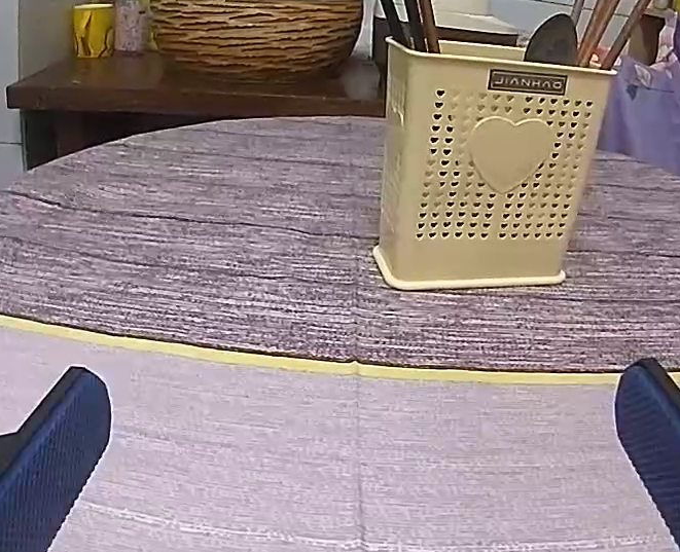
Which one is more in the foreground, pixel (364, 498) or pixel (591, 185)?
Pixel (364, 498).
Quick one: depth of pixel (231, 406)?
About 0.297 m.
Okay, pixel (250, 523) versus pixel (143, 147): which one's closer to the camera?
Pixel (250, 523).
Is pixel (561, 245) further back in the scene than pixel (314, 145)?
Nope.
